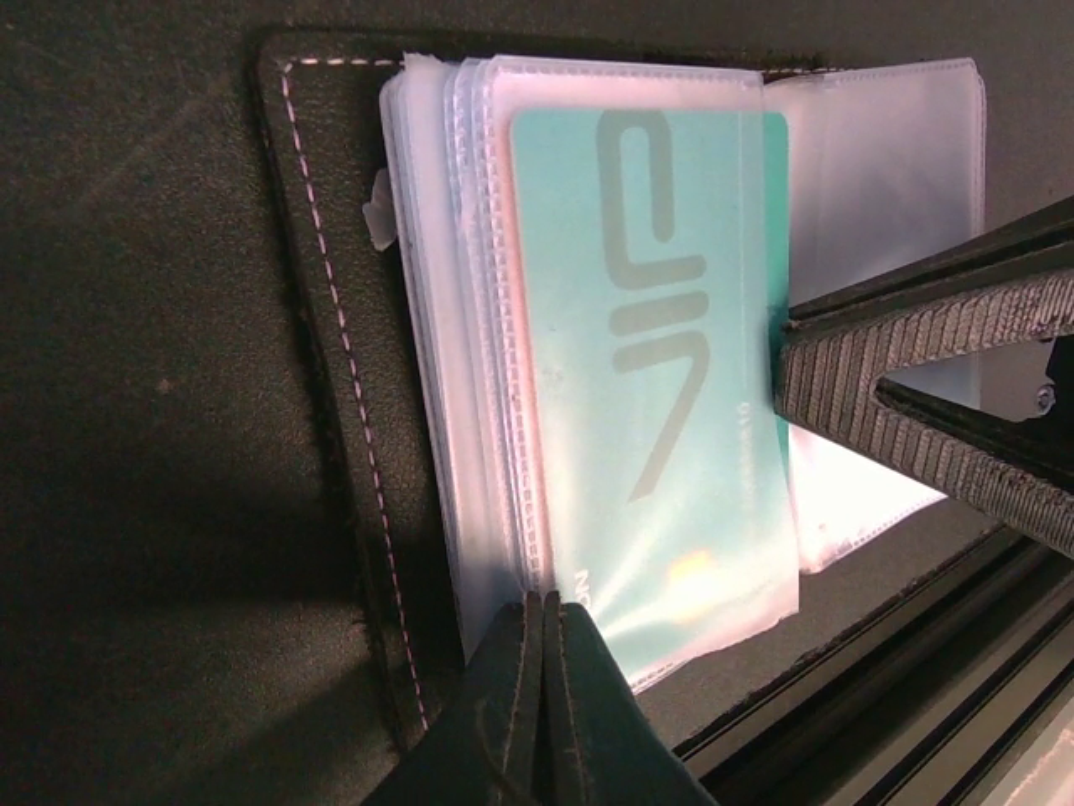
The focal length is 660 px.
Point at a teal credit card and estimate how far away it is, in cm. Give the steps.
Pixel: (655, 222)
Endpoints: (648, 112), (662, 667)
Size in the image = sqrt((662 - 648)**2 + (667 - 112)**2) = 555 px
Physical size ~ 8.4 cm
Depth = focal length * physical size / size in the image = 660 * 8.4 / 555 = 10.0 cm
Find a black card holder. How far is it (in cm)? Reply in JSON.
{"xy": [323, 79], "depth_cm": 7.6}
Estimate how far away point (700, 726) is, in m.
0.13
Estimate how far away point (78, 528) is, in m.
0.07
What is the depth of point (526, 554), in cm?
8.7
